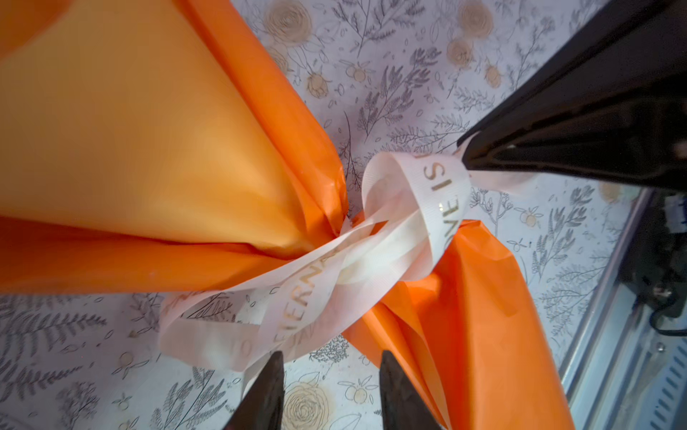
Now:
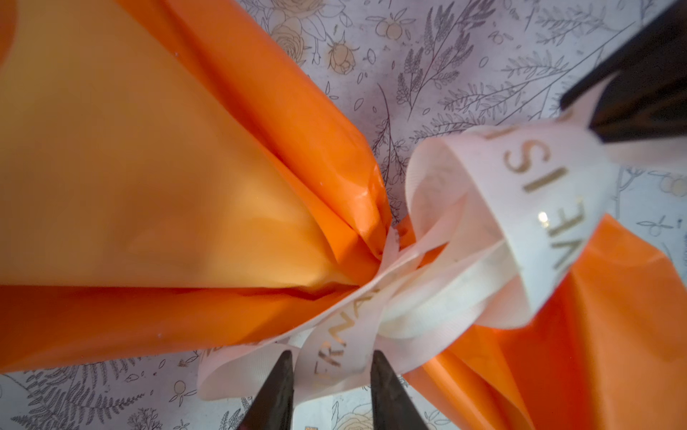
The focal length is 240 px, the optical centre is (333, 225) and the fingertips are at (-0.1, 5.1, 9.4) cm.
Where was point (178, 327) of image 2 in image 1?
[165, 270]
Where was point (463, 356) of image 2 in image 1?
[390, 305]
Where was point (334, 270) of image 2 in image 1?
[303, 239]
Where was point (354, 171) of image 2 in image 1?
[326, 167]
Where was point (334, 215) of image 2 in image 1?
[308, 196]
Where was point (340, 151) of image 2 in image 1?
[317, 150]
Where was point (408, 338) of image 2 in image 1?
[359, 281]
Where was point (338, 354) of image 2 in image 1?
[307, 294]
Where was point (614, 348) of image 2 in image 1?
[480, 306]
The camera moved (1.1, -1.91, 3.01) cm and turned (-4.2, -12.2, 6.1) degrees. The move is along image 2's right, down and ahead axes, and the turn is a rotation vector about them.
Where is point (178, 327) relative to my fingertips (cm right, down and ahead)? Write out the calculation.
In image 1: (165, 270)
Lens distortion: small
With the camera's turn undone = (165, 270) rotated by (4.2, 12.2, -6.1) degrees = (238, 261)
Disparity in y = 261 - 327 = -66 px
Pixels from centre = 261 - 225 = 36 px
Depth = (focal length * move down - pixels from centre * move ahead) / disparity = (240 * (-1.91) - 36 * 3.01) / (-66) = (-458.4 - 108.36) / (-66) = -566.76 / (-66) = 8.6 cm
Right of the camera: about -5.5 cm
Down from the camera: about 3.4 cm
From the fingertips = (right, down, depth) - fingertips = (-5.5, 3.4, 8.6) - (-0.1, 5.1, 9.4) = (-5.4, -1.7, -0.8) cm
Would closing now pinch that exact spot? no
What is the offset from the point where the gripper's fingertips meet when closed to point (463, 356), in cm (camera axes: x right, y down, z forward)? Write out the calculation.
In image 1: (390, 305)
Lens distortion: small
With the camera's turn undone = (390, 305) rotated by (4.2, 12.2, -6.1) degrees = (454, 282)
Disparity in y = 282 - 356 = -74 px
Pixels from centre = 282 - 225 = 57 px
Depth = (focal length * move down - pixels from centre * move ahead) / disparity = (240 * (-1.91) - 57 * 3.01) / (-74) = (-458.4 - 171.57) / (-74) = -629.97 / (-74) = 8.5 cm
Right of the camera: about 4.6 cm
Down from the camera: about 4.4 cm
From the fingertips = (right, down, depth) - fingertips = (4.6, 4.4, 8.5) - (-0.1, 5.1, 9.4) = (4.7, -0.7, -0.9) cm
Would closing now pinch that exact spot? maybe
